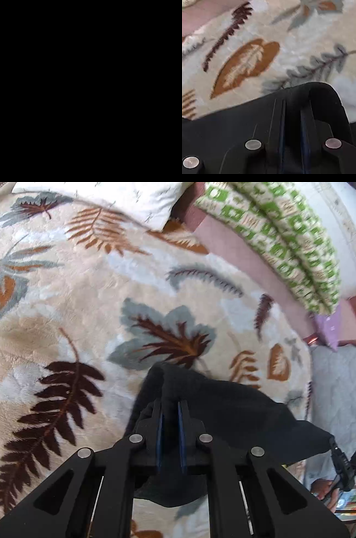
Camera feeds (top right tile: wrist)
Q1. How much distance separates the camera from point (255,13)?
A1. 0.502 m.

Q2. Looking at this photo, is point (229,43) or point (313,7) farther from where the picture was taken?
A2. Point (229,43).

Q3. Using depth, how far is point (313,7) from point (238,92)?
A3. 0.233 m.

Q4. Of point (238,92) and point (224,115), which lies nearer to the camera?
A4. Point (224,115).

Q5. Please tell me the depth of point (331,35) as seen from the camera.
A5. 0.328 m.

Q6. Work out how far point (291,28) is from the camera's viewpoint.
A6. 0.395 m.

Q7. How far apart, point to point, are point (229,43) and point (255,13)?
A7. 0.107 m.

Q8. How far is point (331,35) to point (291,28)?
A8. 0.096 m.

